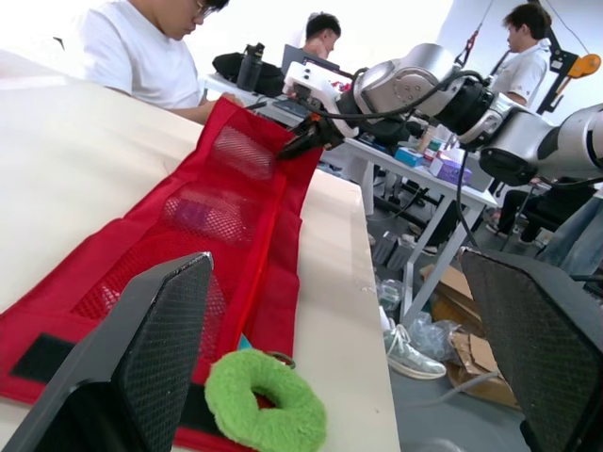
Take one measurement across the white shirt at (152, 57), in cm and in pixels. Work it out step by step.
Actual span ≈ 35.2 cm
Edges: (73, 28), (196, 73)
Span in pixels = sqrt((196 - 73)^2 + (73 - 28)^2) = 131 px
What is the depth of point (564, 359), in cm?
6.4
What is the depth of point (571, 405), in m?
0.063
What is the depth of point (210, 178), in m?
0.469
